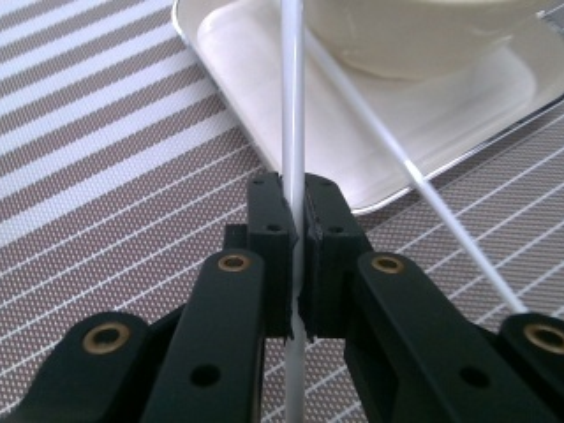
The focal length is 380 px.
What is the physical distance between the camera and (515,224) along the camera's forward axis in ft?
0.538

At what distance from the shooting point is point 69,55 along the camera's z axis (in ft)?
0.646

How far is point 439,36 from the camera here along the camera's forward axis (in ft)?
0.448

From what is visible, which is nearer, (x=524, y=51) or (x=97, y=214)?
(x=97, y=214)

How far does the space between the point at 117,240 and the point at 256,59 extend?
11.1 centimetres

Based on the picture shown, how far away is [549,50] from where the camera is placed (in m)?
0.181

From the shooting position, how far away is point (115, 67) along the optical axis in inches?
7.62

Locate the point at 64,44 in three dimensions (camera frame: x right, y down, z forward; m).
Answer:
(-0.117, -0.090, 0.200)

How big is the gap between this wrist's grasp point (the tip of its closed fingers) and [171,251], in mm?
72

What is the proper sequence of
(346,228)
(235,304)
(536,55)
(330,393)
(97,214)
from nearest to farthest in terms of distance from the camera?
(235,304)
(346,228)
(330,393)
(97,214)
(536,55)

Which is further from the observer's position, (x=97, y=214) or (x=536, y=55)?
(x=536, y=55)

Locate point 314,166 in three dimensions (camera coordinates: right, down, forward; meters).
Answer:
(0.014, -0.020, 0.171)

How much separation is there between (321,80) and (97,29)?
12.6 cm

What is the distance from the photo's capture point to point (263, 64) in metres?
0.191

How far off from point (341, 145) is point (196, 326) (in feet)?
0.430

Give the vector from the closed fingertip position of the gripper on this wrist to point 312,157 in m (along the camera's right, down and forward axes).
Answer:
(0.014, -0.019, 0.065)

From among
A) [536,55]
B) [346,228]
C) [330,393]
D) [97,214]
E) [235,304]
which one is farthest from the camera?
[536,55]

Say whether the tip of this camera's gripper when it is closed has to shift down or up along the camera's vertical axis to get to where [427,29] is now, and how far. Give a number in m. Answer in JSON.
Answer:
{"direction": "up", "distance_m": 0.058}

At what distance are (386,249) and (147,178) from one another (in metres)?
0.109

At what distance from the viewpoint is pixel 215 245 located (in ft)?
0.523

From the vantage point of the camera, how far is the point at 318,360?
142 mm

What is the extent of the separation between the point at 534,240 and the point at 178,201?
15.1 cm

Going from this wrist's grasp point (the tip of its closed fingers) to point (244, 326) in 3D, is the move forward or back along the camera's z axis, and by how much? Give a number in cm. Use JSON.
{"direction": "back", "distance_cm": 4.8}

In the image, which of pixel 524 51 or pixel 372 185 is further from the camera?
pixel 524 51

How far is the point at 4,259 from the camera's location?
157mm

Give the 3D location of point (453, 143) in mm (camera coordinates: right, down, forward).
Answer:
(77, -30, 175)
